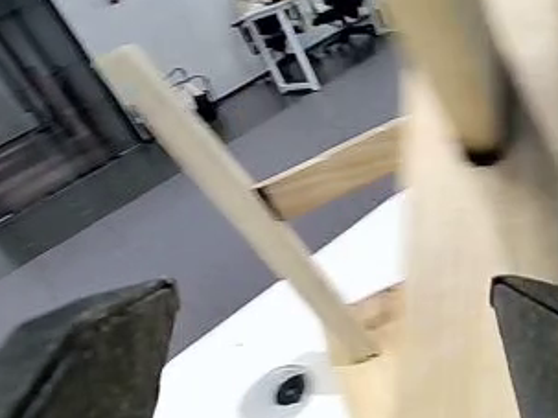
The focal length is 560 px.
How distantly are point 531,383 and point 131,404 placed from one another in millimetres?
59

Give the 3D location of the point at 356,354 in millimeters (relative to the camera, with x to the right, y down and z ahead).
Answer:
(49, 94, 351)

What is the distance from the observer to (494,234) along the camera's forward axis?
11.2cm

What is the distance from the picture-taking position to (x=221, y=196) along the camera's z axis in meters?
0.339

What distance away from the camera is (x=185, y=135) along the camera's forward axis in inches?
12.85

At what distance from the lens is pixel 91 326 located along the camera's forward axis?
75 mm

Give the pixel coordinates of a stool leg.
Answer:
[477, 372]

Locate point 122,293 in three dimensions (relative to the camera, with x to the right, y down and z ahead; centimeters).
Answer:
(-2.4, 1.3, 9.0)

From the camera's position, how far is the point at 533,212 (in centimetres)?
11.2

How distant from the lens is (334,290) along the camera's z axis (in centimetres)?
34.6

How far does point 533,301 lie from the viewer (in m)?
0.075

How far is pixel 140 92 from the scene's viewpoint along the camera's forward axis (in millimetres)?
318
